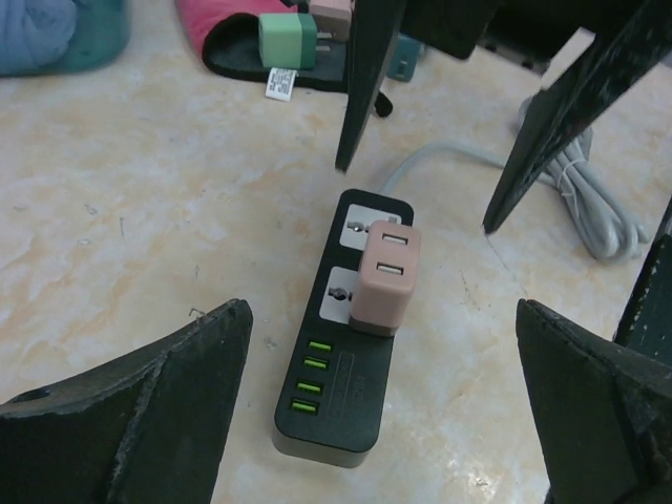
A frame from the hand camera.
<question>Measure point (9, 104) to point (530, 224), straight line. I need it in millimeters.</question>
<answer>They're about 390 mm apart.</answer>
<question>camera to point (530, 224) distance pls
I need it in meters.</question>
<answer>Around 0.337 m.</answer>
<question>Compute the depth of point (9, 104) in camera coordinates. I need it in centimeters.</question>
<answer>About 34.4 cm from the camera.</answer>
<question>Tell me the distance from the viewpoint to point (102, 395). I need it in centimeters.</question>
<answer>That's 7.8 cm.</answer>
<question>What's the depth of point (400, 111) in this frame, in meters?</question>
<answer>I'd say 0.398 m.</answer>
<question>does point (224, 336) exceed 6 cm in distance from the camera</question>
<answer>Yes.</answer>
